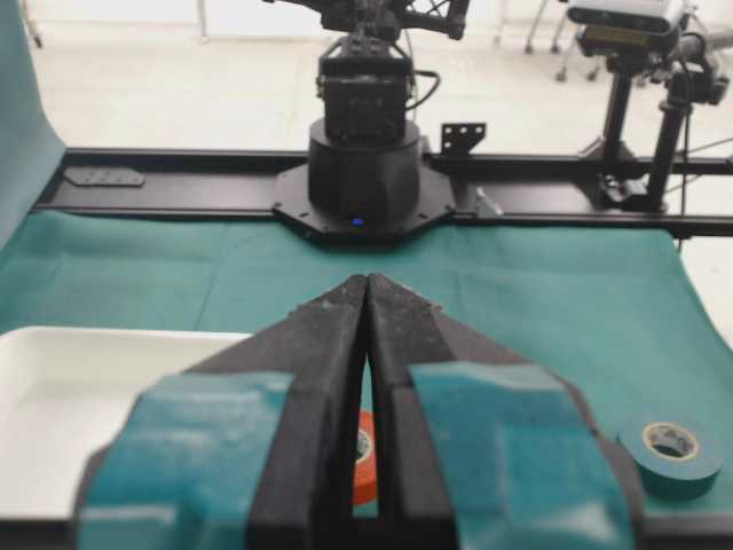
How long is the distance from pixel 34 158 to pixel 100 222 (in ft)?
0.41

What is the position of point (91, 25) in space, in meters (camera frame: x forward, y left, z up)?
(4.343, 1.589, 1.455)

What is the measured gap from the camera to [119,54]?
3.90 meters

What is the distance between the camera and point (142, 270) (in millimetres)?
744

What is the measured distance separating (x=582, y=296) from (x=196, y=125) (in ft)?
8.34

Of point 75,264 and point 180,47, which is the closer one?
point 75,264

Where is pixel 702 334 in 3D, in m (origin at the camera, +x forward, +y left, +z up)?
(0.663, -0.316, -0.059)

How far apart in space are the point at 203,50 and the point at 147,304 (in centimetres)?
358.2

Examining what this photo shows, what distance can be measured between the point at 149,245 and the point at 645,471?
71.7cm

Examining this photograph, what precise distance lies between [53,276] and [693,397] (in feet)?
2.39

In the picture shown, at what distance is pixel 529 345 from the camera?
0.491 feet

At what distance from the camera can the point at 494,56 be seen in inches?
153.90

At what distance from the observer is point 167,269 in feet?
2.45

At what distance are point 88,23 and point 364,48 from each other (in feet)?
13.36

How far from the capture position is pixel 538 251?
30.88 inches

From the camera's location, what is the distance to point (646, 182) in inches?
36.28

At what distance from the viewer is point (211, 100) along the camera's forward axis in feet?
10.83

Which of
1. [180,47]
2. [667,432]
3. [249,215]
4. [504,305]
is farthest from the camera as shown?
[180,47]

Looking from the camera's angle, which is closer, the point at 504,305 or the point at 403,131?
the point at 504,305

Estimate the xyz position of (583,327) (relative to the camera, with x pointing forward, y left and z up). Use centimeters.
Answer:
(12.5, -3.9, -1.0)

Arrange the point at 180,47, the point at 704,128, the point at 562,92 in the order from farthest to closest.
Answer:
1. the point at 180,47
2. the point at 562,92
3. the point at 704,128

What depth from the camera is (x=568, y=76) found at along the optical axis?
3603 mm

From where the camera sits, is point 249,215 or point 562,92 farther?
point 562,92
